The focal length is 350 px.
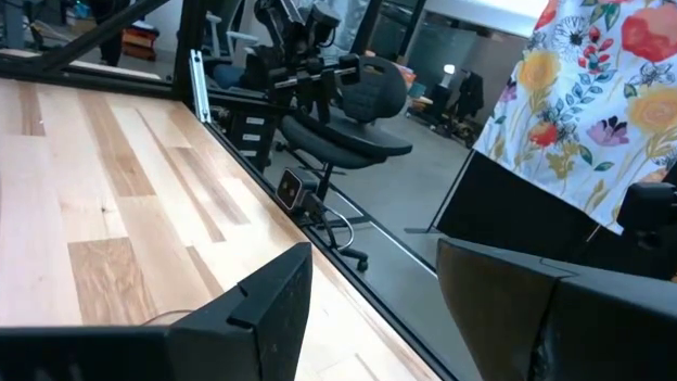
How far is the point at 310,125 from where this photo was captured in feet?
5.002

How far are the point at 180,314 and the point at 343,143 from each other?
1.235 metres

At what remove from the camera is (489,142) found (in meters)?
1.709

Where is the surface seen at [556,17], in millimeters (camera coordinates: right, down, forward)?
(916, -725, 1468)

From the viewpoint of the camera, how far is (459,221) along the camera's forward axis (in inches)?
77.83

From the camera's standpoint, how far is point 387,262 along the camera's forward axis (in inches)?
69.34

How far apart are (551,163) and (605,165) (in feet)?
0.647

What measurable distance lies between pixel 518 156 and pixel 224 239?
1.510m

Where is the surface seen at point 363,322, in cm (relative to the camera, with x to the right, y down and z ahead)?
(2.5, 12.7, 33.4)

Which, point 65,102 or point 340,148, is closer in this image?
point 65,102

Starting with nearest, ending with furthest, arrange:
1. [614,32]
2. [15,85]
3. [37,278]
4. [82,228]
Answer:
[37,278] → [82,228] → [15,85] → [614,32]

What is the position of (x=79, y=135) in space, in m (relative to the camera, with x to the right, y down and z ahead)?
(-0.358, -0.076, 0.484)

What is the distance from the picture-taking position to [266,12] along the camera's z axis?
0.778 metres

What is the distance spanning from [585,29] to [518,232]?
875 mm

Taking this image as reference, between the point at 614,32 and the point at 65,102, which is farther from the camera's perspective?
the point at 614,32

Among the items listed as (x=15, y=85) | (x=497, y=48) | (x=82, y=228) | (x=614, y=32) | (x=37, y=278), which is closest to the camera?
(x=37, y=278)

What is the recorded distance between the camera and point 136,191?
40.7 cm

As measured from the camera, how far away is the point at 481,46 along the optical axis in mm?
3382

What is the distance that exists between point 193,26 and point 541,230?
59.80 inches

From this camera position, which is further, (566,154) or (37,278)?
(566,154)

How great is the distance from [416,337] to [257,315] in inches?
12.26

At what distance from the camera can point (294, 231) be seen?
1.452 feet

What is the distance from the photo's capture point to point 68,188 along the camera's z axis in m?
0.372
